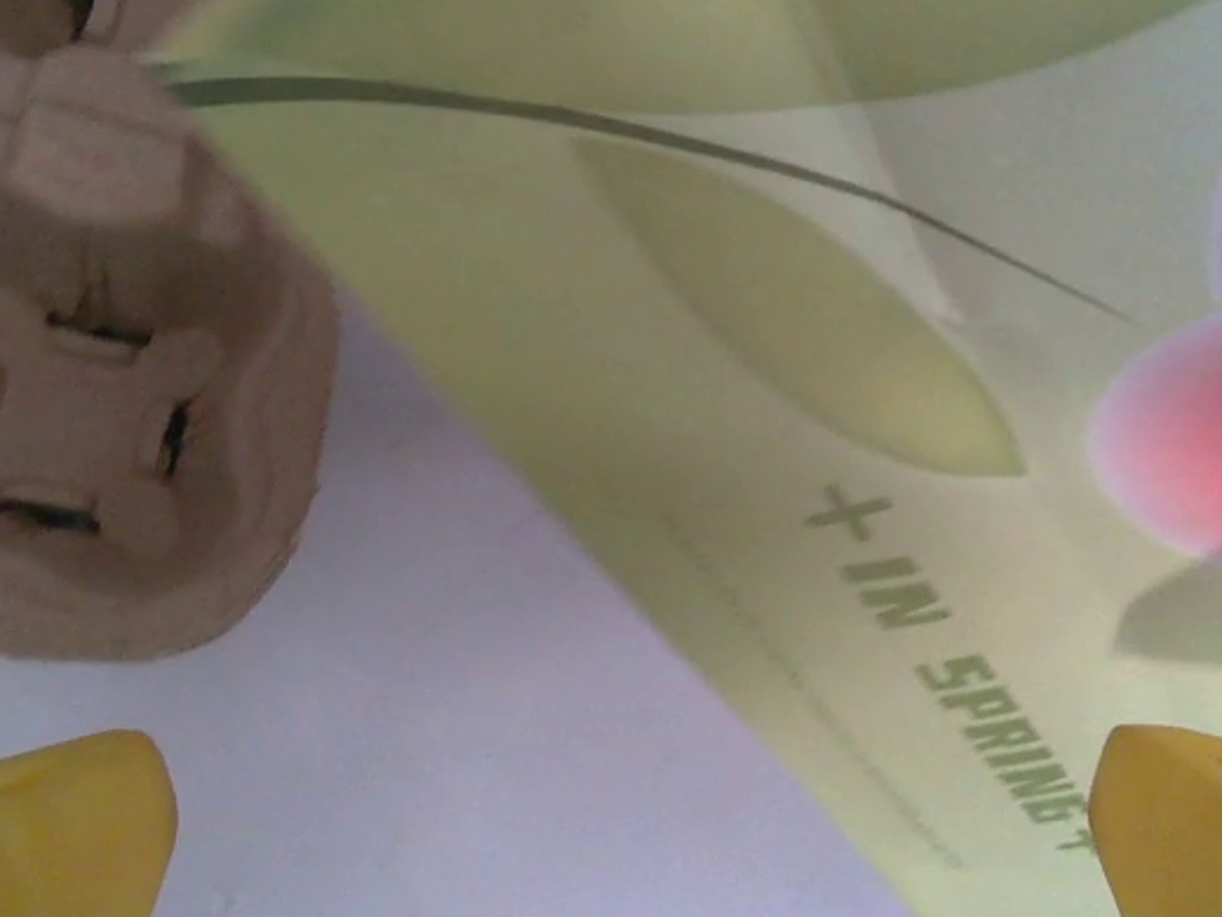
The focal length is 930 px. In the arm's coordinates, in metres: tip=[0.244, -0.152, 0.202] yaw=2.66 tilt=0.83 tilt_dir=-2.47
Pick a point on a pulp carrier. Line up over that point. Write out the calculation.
Pulp carrier: at (74, 436)
Spot straight below the gripper: (359, 737)
Error right in the picture ≈ -0.076 m
Error up in the picture ≈ 0.068 m
Picture right, in the arm's axes = (cos(yaw), sin(yaw)) = (cos(2.66), sin(2.66)) = (-0.886, 0.463)
Picture up, in the arm's axes = (-sin(yaw), cos(yaw)) = (-0.463, -0.886)
Move = error right * picture right + error up * picture up = -0.076 * (-0.886, 0.463) + 0.068 * (-0.463, -0.886) = (0.036, -0.095) m
Goal = tip + move = (0.244, -0.152) + (0.036, -0.095) = (0.280, -0.247) m
Length of the move = sqrt(0.036^2 + (-0.095)^2) = 0.102 m
Already lined up (within 0.02 m)? 0.102 >= 0.02, so no
